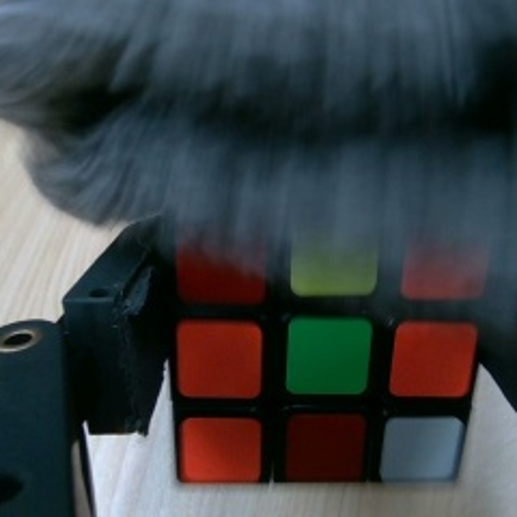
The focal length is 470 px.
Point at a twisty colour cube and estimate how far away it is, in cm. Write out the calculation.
Position in the image: (326, 373)
Opposite edges: (171, 358), (474, 358)
Apparent size = 474 - 171 = 303 px
Real size ≈ 5.5 cm
Distance from the camera = focal length × real size / apparent size = 470 × 5.5 / 303 = 8.5 cm
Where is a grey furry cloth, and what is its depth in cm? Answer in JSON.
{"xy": [315, 119], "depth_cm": 7.6}
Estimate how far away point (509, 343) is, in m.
0.08
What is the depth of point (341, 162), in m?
0.07
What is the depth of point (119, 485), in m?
0.16
